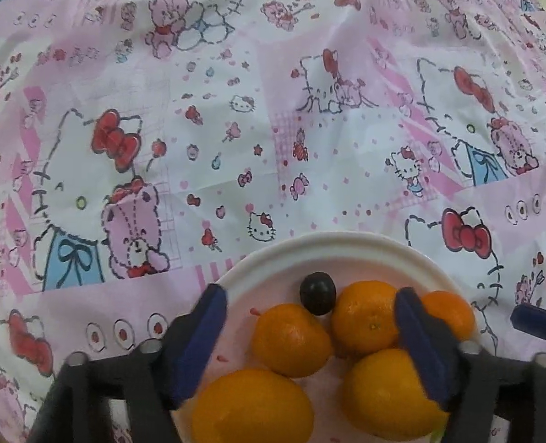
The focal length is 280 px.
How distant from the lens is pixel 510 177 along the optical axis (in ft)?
0.602

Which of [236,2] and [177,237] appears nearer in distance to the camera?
[177,237]

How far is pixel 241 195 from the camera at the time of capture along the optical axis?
0.553ft

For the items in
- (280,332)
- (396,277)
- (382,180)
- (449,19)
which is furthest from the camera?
(449,19)

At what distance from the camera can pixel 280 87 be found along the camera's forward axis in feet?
0.588

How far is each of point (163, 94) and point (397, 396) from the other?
0.783ft

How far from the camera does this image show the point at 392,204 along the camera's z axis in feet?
0.587

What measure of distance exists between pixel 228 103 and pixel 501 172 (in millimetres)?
233

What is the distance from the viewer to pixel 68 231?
15.2 centimetres

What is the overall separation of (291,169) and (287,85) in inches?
2.35

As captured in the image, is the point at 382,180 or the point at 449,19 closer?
the point at 382,180

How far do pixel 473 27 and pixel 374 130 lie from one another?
0.223 m

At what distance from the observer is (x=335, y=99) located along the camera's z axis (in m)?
0.196

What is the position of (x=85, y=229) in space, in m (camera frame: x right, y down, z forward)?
(-0.123, 0.005, 0.155)

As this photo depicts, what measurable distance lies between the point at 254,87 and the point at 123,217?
0.404ft

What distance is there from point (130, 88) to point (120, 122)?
34mm

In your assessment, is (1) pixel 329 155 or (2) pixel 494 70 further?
(2) pixel 494 70

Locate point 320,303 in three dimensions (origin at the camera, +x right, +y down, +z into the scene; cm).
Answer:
(2.6, 4.6, 15.2)

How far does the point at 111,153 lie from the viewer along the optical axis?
0.169 m

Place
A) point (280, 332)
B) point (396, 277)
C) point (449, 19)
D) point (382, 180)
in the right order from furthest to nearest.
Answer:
point (449, 19) → point (382, 180) → point (396, 277) → point (280, 332)

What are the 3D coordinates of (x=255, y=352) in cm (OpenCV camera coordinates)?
(-1.1, 6.8, 13.6)

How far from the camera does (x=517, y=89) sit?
202mm

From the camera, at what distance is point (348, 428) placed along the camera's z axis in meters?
0.145
